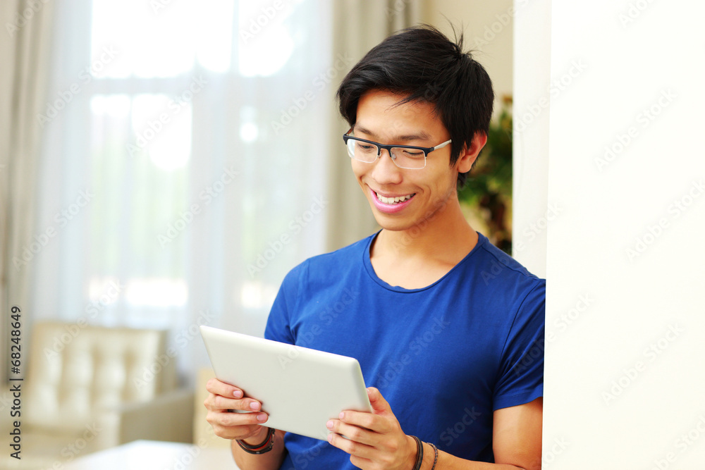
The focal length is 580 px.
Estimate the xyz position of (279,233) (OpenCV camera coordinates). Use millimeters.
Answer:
(-394, -8, 3148)

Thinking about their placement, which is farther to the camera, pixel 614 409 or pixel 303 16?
pixel 303 16

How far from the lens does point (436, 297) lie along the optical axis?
1.04m

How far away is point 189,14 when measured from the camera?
313 cm

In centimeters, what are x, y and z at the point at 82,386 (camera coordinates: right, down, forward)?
(-141, 79, 304)

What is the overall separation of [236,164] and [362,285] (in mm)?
2180

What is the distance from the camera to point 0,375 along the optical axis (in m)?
3.32

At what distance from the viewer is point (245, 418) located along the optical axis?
3.19 feet

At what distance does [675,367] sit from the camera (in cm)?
62

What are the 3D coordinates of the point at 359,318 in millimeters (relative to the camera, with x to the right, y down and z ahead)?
(12, 155, 1087)

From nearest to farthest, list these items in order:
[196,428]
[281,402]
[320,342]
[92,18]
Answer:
1. [281,402]
2. [320,342]
3. [196,428]
4. [92,18]

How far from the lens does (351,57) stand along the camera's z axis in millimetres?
3057

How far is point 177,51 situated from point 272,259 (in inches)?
48.8

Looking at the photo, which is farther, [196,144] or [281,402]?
[196,144]

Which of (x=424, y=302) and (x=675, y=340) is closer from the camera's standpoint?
(x=675, y=340)

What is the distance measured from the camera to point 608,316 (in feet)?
2.13

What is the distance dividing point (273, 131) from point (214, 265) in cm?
80

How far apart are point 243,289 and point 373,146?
2287mm

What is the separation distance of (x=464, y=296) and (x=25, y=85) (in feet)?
10.3

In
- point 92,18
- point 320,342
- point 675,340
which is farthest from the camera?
point 92,18

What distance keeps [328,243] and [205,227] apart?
68cm

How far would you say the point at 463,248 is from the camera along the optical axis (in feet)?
3.59

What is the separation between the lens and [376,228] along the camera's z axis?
10.3ft
